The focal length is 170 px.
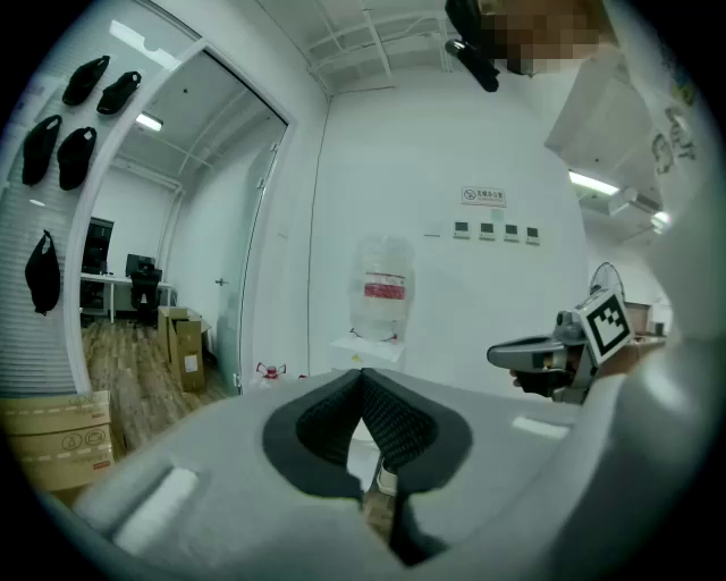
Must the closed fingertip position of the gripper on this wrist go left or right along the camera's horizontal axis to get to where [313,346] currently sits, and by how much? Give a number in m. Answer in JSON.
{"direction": "left", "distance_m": 0.328}

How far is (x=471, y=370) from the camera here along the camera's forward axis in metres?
0.727

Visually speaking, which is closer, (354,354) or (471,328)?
(354,354)

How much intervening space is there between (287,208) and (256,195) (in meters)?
0.240

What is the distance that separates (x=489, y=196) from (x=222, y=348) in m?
2.532

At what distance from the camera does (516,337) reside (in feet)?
2.157

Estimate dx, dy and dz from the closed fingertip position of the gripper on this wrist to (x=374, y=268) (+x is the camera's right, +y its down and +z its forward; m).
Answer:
(0.041, -0.130, 0.577)

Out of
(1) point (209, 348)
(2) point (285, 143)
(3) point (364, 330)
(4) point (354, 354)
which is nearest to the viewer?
(4) point (354, 354)

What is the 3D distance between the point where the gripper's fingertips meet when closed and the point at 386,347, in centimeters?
63.2

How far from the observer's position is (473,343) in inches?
29.05

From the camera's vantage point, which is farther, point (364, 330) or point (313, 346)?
point (313, 346)

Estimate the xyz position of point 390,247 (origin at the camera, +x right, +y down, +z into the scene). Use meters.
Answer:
(0.110, -0.155, 0.659)

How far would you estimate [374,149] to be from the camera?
39.93 inches

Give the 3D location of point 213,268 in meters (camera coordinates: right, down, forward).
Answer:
(-1.793, -0.226, 1.667)

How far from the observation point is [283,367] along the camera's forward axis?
3.416 feet

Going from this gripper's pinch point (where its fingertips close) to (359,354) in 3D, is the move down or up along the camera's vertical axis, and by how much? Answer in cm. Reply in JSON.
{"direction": "down", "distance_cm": 21.4}

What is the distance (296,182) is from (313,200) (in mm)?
248

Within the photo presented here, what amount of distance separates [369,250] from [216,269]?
1.980 metres

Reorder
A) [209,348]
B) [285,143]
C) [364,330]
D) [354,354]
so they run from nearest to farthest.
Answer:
[354,354], [364,330], [285,143], [209,348]

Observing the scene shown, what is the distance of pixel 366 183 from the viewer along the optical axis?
1.011 metres

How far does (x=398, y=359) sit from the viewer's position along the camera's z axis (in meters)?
0.637

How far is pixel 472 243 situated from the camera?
0.773 metres

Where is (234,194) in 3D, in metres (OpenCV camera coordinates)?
(-1.607, -1.160, 1.683)

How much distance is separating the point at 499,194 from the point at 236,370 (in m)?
1.950

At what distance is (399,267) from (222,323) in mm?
1857

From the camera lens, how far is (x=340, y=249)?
1.037 metres
